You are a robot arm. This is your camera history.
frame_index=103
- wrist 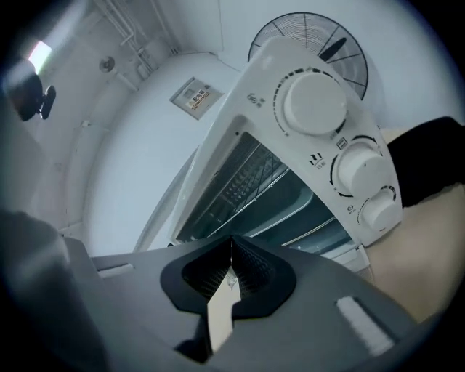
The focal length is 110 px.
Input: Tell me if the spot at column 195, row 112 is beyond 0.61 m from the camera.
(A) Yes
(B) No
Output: A
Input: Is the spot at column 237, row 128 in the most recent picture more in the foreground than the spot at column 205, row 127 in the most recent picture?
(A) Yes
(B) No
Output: A
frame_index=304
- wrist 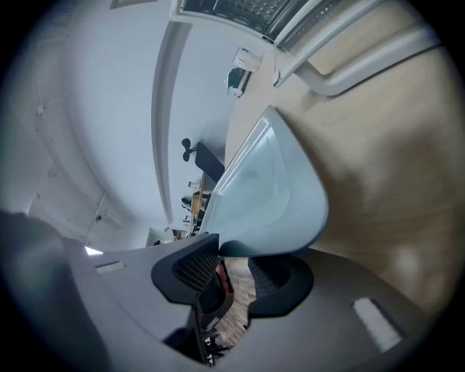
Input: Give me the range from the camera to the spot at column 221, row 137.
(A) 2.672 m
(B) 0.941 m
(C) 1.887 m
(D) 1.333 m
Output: D
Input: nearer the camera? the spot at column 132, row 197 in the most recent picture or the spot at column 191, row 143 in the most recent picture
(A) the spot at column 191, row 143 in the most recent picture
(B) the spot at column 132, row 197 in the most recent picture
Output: A
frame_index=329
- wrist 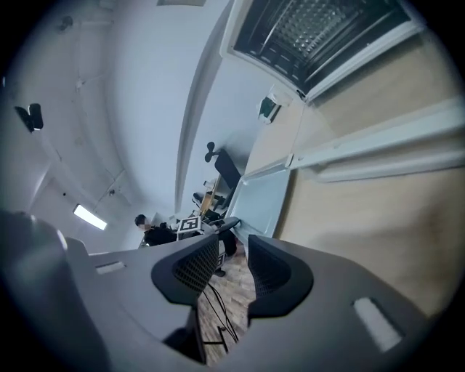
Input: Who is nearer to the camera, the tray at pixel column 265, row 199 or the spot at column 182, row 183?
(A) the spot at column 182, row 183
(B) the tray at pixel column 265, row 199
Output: B
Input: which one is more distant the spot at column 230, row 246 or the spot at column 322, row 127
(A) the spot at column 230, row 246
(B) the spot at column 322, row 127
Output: A
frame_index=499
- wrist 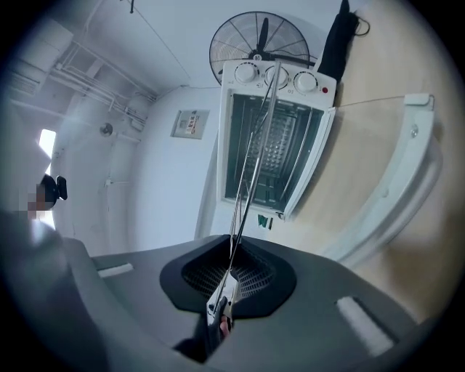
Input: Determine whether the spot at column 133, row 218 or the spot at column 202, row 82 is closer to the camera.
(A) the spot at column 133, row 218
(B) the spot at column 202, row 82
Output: B
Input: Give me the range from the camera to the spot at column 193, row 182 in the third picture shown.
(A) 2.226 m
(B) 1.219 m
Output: A
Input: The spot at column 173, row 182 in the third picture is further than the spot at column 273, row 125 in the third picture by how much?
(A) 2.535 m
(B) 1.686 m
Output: B
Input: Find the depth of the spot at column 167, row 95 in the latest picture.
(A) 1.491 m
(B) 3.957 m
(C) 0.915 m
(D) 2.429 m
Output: A
